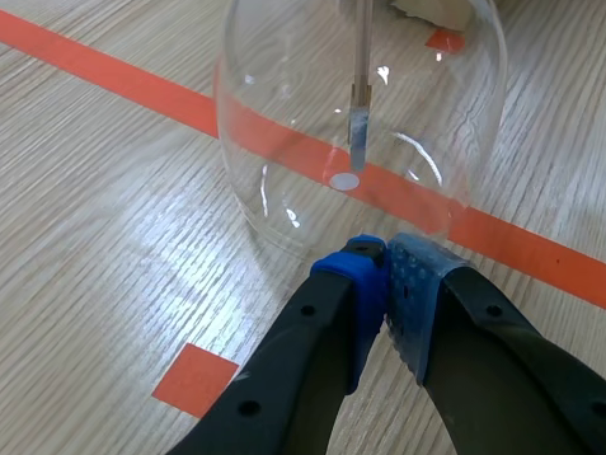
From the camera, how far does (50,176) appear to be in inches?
8.42

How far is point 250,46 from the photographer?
25.6 cm

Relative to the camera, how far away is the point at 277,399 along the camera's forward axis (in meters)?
0.08

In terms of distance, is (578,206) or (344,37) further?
(344,37)

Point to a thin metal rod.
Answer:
(362, 113)

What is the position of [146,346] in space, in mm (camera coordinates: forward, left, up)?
(170, 52, -40)

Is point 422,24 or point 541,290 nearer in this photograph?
point 541,290

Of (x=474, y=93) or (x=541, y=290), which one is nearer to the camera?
(x=541, y=290)

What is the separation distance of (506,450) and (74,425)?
128 millimetres

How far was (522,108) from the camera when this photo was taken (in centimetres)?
23.0

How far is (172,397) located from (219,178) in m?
0.09

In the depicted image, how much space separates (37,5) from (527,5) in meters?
0.28

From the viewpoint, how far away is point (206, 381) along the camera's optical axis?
0.16m

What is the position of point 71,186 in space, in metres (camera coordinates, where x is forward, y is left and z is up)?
(0.210, 0.093, 0.017)

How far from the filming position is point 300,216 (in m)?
0.20

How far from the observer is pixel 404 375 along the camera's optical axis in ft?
0.52

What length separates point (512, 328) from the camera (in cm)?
9.4

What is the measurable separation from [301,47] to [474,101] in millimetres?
91
